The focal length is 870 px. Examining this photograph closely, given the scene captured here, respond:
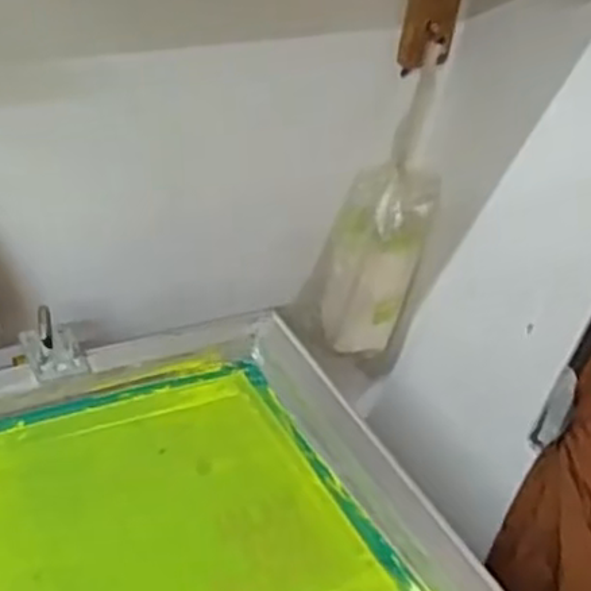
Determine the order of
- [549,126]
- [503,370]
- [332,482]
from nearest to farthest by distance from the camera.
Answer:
[332,482]
[549,126]
[503,370]

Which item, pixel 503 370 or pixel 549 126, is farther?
pixel 503 370

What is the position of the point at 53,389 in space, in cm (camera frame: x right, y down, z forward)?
(-22.4, 8.7, 78.2)

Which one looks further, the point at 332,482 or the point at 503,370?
the point at 503,370

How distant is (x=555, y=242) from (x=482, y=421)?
237 mm

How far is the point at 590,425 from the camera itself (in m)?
0.875

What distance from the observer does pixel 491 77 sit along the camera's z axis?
3.117 feet

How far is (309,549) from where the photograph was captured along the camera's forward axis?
67.8 centimetres

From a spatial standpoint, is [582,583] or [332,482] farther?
[582,583]

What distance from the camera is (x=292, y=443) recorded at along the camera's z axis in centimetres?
78.0

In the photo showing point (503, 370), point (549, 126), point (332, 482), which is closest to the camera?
point (332, 482)

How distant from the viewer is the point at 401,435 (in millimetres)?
1173

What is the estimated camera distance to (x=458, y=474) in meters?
1.064

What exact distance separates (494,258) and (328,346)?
0.759 feet

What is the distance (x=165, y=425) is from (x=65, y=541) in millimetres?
154

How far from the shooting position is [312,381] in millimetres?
838

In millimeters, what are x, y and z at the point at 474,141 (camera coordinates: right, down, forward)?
(189, -162, 1000)

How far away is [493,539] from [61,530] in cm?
54.7

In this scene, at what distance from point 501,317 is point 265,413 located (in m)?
0.307

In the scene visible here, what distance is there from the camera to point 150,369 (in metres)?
0.826

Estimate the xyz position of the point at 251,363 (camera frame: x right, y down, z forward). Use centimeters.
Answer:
(-4.4, 6.9, 86.4)

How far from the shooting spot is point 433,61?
0.929m

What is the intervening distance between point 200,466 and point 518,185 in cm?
43.6
